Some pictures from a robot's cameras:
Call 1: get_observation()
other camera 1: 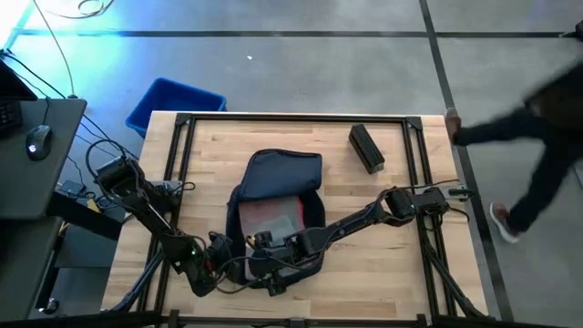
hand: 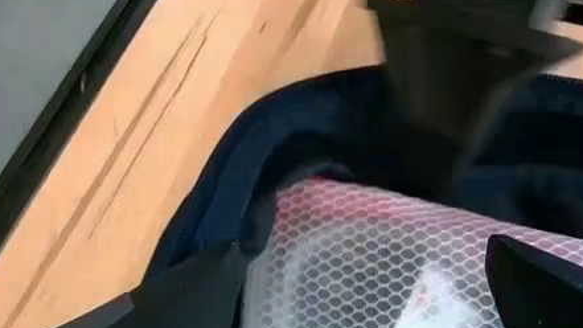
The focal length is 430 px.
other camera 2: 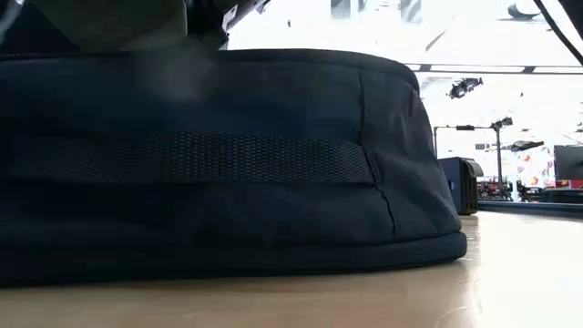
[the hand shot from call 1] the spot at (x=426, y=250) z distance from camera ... 138 mm
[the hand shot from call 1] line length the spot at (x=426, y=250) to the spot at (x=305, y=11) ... 153 mm
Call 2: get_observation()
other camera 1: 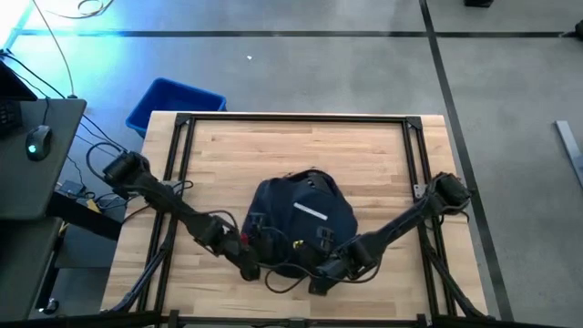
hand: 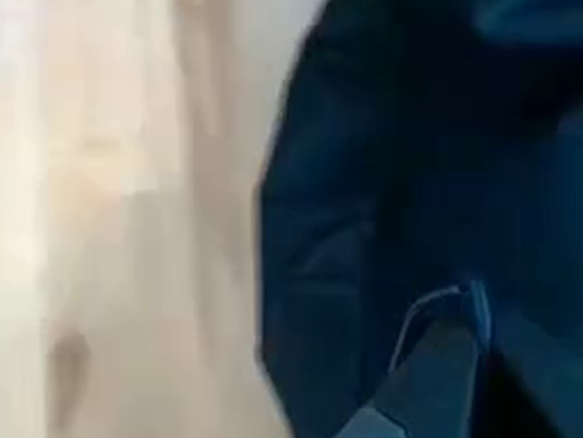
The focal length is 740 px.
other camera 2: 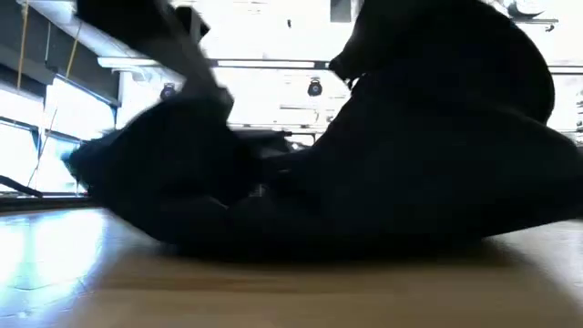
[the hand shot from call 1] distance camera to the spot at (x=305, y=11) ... 235 mm
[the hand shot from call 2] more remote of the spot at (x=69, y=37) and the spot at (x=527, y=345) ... the spot at (x=69, y=37)
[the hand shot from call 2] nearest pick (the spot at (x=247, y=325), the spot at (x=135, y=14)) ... the spot at (x=247, y=325)
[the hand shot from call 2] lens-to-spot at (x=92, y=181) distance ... 237 mm
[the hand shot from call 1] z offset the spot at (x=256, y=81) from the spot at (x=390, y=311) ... 79 mm
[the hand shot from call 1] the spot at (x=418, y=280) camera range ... 136 mm
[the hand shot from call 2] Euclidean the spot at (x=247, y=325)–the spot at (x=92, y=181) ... 66 mm
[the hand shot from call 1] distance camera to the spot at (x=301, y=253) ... 150 mm
